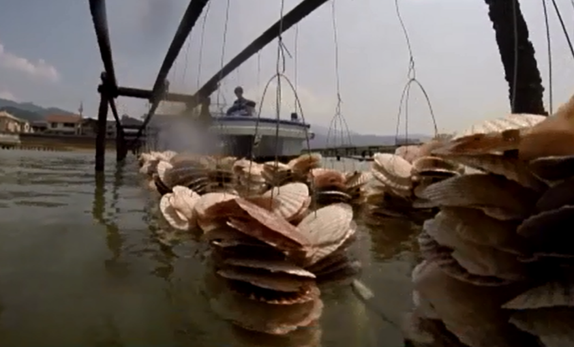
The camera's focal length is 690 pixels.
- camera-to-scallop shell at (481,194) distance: 24 inches
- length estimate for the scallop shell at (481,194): 4 inches
